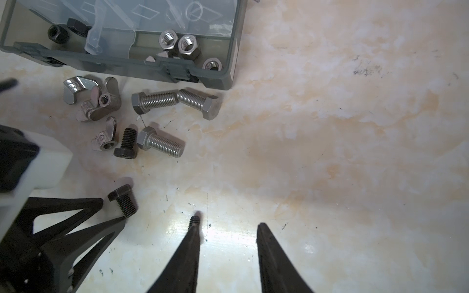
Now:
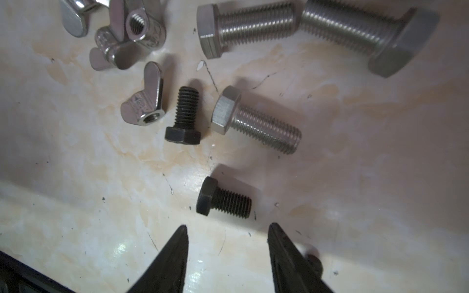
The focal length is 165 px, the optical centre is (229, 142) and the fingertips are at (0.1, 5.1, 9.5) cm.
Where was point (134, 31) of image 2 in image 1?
[103, 102]
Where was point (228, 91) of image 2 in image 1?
[146, 128]
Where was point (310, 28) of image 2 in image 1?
[182, 101]
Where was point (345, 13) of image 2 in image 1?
[190, 95]
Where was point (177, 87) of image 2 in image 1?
[124, 128]
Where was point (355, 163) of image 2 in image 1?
[210, 160]
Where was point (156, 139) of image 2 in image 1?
[111, 159]
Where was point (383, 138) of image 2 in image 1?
[220, 146]
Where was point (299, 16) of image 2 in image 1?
[176, 96]
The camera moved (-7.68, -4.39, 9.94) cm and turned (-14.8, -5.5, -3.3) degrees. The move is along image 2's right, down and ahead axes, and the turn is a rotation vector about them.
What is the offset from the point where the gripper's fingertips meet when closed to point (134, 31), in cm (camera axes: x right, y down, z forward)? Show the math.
Same point in image 1: (103, 102)
Lens distortion: small, but non-square pixels can throw off triangulation
Depth by eye ~ 10.6 cm
Right of the camera ~ -6.2 cm
Down from the camera ~ -6.7 cm
Offset = (right, down, depth) - fingertips = (-6.2, -6.7, 10.6) - (0.1, 5.1, 9.5) = (-6.3, -11.8, 1.1) cm
Between the fingers? no
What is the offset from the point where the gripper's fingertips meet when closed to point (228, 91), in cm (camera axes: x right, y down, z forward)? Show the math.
Same point in image 1: (146, 128)
Lens distortion: small
With the camera's turn undone = (146, 128) rotated by (14.8, 5.5, 3.3) degrees = (163, 80)
Disparity in x = 163 - 228 = -65 px
Pixels from centre = 163 - 229 = -66 px
Depth = (focal length * move right - pixels from centre * move ahead) / disparity = (165 * (-7.68) - (-66) * 9.94) / (-65) = (-1267.2 - (-656.04)) / (-65) = -611.16 / (-65) = 9.4 cm
Right of the camera = (x - centre x) * depth / focal length = (228 - 229) * 9.4 / 165 = -0.1 cm
Down from the camera = (y - centre y) * depth / focal length = (91 - 142) * 9.4 / 165 = -2.9 cm
Offset = (right, down, depth) - fingertips = (-0.1, -2.9, 9.4) - (0.1, 5.1, 9.5) = (-0.2, -8.0, -0.1) cm
Between the fingers? no
